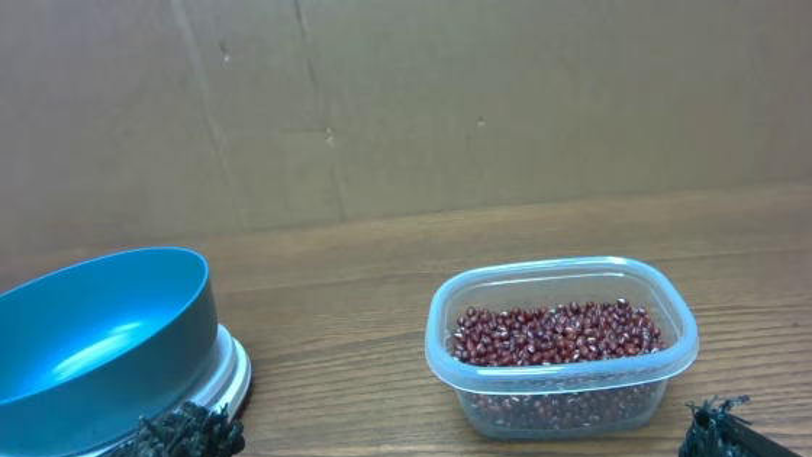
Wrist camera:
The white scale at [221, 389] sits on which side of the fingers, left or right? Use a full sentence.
With the gripper as reference, the white scale at [221, 389] sits to the left.
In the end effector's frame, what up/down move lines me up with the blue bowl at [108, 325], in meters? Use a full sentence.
The up/down move of the end effector in its own frame that lines it up with the blue bowl at [108, 325] is 0.130 meters down.
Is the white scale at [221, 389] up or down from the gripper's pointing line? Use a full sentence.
In the gripper frame, the vertical direction toward the white scale at [221, 389] is down.
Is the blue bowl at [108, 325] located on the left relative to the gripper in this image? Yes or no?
yes
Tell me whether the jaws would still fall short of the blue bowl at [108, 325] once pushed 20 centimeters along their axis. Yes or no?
yes
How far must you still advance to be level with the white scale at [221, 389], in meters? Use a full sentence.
Along the tool axis, the white scale at [221, 389] sits beyond the tool tip by 0.190 meters.
